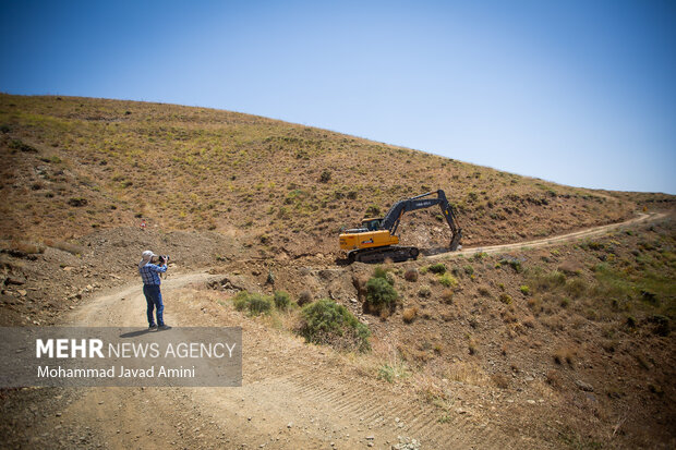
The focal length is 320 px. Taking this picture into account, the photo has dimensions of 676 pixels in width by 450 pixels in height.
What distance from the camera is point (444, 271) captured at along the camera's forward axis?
1909cm

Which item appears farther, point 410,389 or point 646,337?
point 646,337

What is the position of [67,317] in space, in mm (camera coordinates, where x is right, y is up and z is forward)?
(-8251, -2822, 9617)

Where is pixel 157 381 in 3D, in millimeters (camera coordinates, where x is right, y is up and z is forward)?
(-3569, -3105, 6246)

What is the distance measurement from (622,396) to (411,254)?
1191 cm

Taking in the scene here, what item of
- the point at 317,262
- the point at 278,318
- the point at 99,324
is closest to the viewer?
the point at 99,324

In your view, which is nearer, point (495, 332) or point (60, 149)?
point (495, 332)

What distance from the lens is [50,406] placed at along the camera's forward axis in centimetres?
530

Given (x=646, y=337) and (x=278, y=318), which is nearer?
(x=278, y=318)

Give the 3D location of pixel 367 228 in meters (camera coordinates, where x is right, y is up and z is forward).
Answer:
(1.96, -0.21, 20.59)

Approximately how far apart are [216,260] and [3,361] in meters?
14.6

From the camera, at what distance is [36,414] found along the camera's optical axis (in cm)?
507

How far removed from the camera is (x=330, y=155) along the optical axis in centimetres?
4241

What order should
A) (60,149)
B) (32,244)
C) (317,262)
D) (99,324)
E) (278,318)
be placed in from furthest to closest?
(60,149), (317,262), (32,244), (278,318), (99,324)

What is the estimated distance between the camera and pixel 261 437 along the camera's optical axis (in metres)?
5.02

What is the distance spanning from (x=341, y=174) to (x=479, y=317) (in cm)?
2436

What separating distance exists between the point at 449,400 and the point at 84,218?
80.6 ft

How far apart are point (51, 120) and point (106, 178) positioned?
17272mm

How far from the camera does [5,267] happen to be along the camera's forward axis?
36.1 ft

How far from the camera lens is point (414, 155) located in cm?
4662

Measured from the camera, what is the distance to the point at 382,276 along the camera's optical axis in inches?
703

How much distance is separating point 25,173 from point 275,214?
19.2 metres

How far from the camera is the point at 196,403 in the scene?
5688mm
